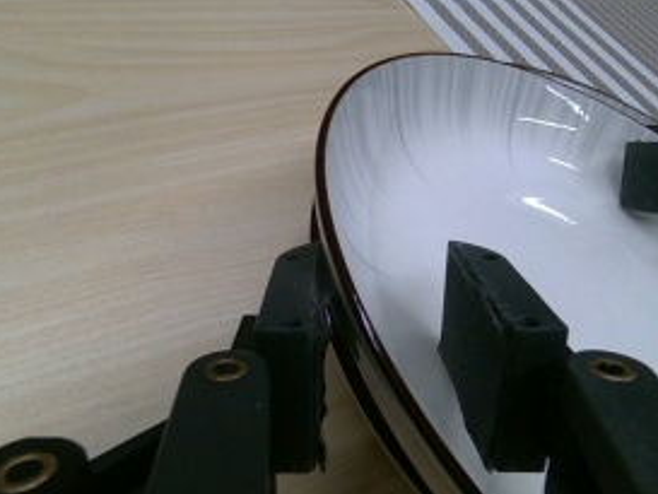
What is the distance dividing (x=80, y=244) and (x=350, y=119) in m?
0.084

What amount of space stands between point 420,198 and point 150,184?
0.284ft

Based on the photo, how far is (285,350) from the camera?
7.4 cm

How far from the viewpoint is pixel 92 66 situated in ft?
0.636

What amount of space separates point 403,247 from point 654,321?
3.77 inches

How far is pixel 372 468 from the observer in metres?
0.132

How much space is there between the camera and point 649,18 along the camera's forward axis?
391 millimetres

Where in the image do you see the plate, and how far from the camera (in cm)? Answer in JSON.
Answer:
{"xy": [577, 251], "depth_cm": 18.5}

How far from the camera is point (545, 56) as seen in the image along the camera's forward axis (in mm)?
300

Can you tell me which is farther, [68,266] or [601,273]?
[601,273]

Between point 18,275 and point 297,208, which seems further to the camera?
point 297,208

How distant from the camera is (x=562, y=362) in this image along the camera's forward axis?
7.0 centimetres

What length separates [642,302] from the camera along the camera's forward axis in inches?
6.97

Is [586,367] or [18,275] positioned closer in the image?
[586,367]

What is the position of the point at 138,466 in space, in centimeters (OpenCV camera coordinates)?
(-2.4, 2.7, 6.4)

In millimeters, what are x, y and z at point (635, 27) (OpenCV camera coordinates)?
(219, -157, 371)

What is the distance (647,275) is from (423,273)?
9.2cm

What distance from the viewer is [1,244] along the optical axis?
5.62 inches
